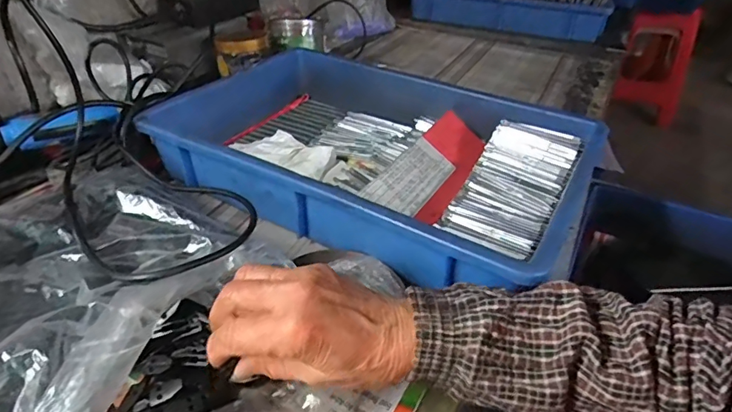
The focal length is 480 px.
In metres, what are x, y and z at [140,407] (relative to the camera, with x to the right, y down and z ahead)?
(-0.146, 0.130, 0.312)

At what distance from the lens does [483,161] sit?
534 mm

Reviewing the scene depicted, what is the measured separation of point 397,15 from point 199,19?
0.601m

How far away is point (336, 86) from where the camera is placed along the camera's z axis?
2.300 feet

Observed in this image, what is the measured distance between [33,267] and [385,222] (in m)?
0.260

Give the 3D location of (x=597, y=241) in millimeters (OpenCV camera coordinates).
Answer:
(344, 53, 715)

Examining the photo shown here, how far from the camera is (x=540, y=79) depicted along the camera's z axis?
0.891m

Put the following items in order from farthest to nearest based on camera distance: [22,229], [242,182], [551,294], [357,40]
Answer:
[357,40] → [242,182] → [22,229] → [551,294]

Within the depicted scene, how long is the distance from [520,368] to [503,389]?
17mm

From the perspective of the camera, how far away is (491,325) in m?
0.279

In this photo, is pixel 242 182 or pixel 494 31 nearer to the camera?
pixel 242 182

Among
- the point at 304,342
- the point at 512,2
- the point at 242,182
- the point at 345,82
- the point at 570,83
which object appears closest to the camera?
the point at 304,342

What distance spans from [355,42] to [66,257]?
72.8 centimetres

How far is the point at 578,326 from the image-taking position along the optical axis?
28.3 centimetres

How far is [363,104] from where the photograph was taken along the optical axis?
0.690 meters

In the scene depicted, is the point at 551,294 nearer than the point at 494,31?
Yes

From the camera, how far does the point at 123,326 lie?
266 mm

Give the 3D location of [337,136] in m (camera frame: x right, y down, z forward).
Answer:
(-0.037, -0.092, 0.635)

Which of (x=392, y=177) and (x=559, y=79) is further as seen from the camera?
(x=559, y=79)

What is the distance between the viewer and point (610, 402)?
273mm

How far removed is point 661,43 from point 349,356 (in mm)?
2639

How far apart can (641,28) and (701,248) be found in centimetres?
198.1

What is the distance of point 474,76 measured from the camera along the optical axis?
0.875 meters
